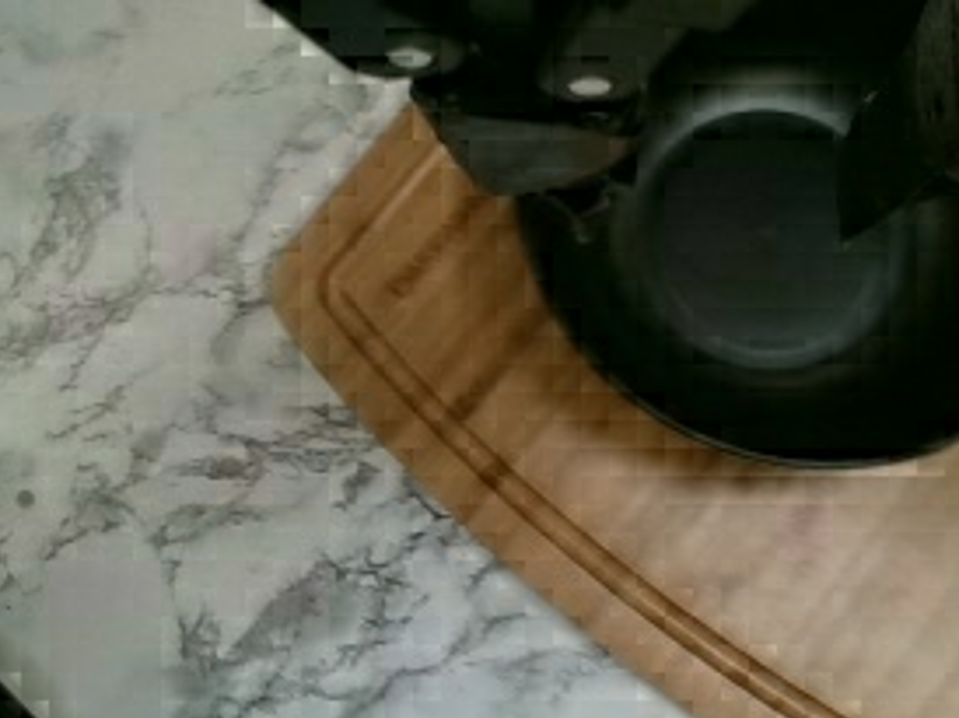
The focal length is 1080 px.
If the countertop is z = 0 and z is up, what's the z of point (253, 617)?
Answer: Its height is 0.0 cm.
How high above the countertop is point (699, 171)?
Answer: Its height is 2.3 cm.
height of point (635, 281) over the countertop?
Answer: Its height is 2.8 cm.
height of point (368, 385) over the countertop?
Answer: Its height is 2.0 cm.
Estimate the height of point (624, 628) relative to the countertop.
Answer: Its height is 1.8 cm.
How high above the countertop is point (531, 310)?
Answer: It's 2.0 cm up.
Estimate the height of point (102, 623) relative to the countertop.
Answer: Its height is 0.0 cm.
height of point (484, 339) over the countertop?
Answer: It's 2.0 cm up.
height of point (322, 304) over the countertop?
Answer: Its height is 2.0 cm.
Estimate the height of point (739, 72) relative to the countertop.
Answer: It's 3.1 cm up.
